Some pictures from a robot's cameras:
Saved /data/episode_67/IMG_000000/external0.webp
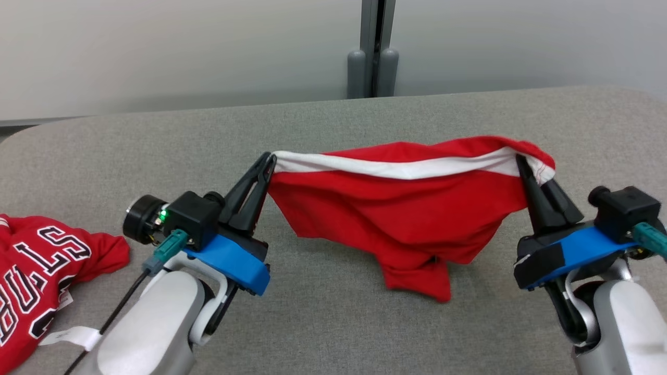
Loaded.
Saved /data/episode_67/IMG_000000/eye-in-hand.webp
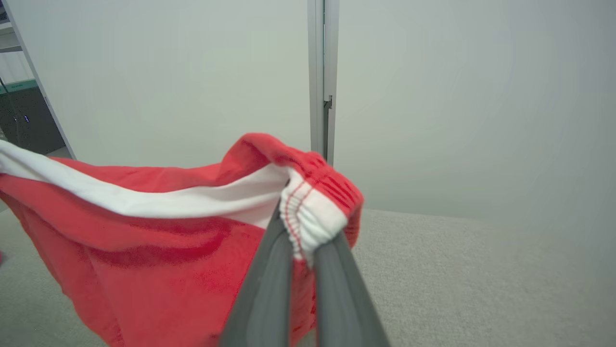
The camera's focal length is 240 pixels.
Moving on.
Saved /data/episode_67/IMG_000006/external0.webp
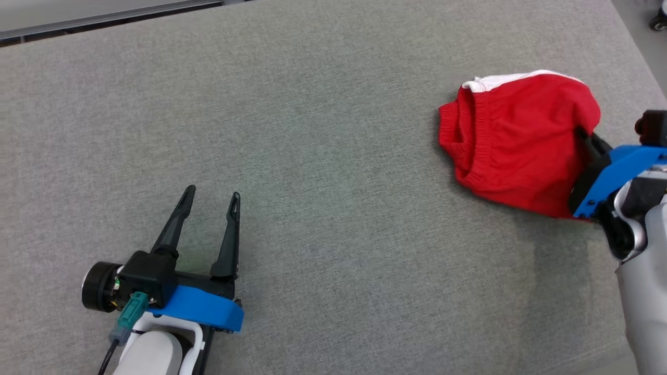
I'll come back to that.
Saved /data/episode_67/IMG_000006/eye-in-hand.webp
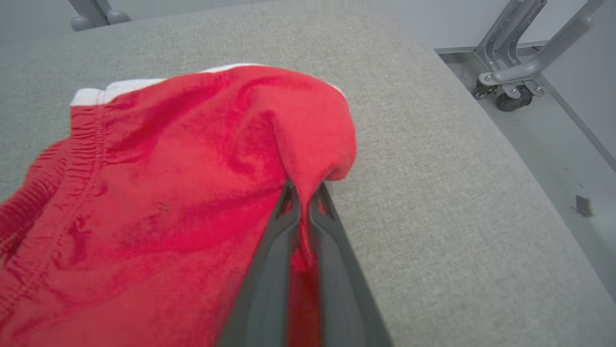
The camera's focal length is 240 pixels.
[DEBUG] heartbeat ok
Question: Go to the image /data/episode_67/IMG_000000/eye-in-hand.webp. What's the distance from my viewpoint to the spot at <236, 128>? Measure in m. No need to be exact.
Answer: 0.69

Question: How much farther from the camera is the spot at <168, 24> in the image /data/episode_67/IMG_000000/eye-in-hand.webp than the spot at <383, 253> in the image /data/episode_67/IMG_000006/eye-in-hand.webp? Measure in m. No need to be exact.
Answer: 0.46

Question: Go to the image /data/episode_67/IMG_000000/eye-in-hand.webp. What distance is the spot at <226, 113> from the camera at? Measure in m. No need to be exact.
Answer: 0.68

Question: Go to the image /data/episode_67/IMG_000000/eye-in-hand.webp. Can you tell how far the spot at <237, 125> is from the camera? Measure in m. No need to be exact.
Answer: 0.68

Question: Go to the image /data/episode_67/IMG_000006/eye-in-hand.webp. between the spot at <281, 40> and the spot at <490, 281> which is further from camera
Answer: spot at <281, 40>

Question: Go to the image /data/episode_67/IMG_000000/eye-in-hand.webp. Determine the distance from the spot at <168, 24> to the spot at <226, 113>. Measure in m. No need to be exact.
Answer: 0.26

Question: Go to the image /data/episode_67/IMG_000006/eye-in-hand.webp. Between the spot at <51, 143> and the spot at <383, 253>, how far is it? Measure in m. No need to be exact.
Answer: 0.22

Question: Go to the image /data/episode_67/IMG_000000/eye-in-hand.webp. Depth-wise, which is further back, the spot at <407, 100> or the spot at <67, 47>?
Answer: spot at <67, 47>

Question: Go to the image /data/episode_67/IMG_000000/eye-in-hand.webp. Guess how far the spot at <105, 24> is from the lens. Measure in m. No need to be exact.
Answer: 0.63

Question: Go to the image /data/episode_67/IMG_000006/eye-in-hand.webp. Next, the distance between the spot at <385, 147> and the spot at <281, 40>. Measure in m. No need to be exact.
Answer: 0.13

